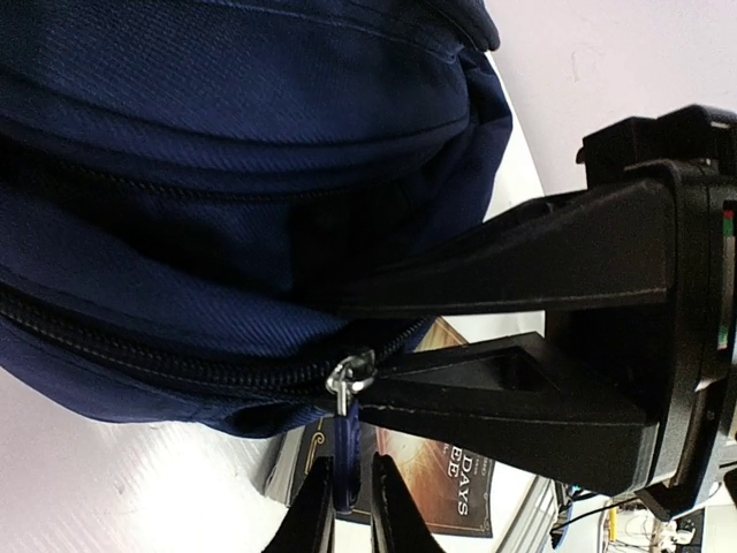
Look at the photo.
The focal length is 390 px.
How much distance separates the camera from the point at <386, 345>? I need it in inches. It's about 4 inches away.
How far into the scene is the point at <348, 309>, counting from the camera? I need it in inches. 3 inches.
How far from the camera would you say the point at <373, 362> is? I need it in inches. 3 inches from the camera.
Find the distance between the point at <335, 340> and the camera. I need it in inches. That's 3 inches.
